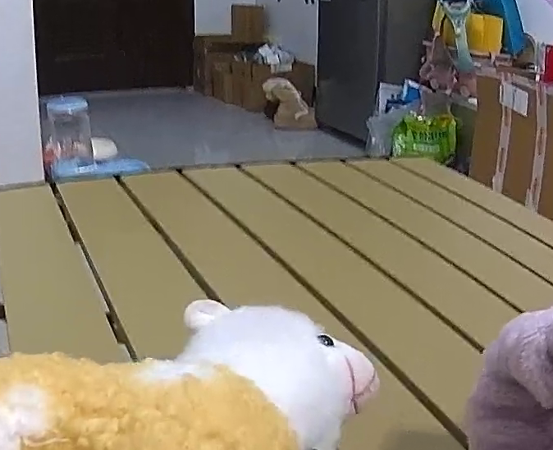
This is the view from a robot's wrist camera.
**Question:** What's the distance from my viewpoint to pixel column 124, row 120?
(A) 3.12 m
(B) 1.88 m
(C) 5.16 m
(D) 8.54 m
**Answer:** A

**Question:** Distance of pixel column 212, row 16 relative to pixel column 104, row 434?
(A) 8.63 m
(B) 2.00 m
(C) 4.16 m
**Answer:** C

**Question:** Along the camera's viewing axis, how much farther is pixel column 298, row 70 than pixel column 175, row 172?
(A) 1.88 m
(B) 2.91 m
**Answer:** B

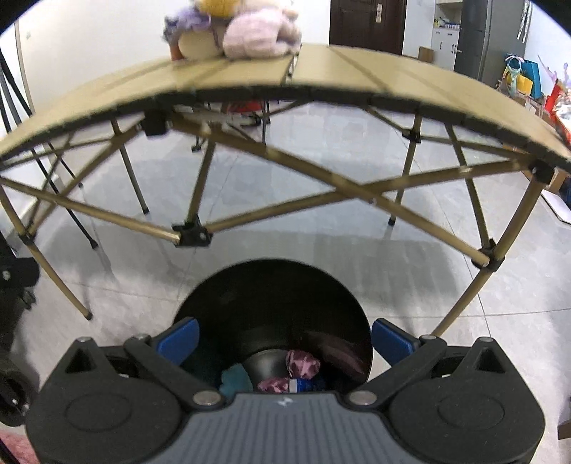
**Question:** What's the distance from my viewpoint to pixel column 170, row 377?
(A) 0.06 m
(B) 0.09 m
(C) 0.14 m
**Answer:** A

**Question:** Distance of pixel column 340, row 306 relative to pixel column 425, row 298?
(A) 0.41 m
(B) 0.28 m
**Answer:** A

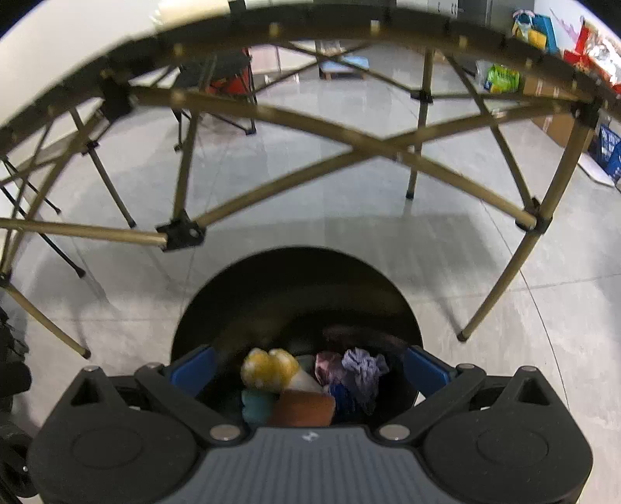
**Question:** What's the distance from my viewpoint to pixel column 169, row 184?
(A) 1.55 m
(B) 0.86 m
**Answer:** B

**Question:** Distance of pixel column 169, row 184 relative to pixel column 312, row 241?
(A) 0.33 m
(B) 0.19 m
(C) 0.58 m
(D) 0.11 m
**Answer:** C

